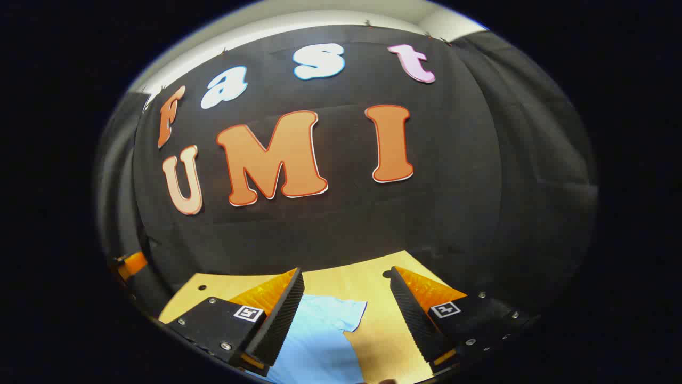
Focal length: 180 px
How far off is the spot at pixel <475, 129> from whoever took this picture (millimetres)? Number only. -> 478
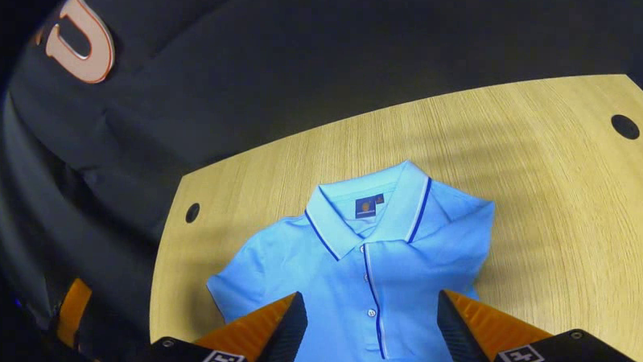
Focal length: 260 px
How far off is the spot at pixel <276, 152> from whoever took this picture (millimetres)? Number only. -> 520
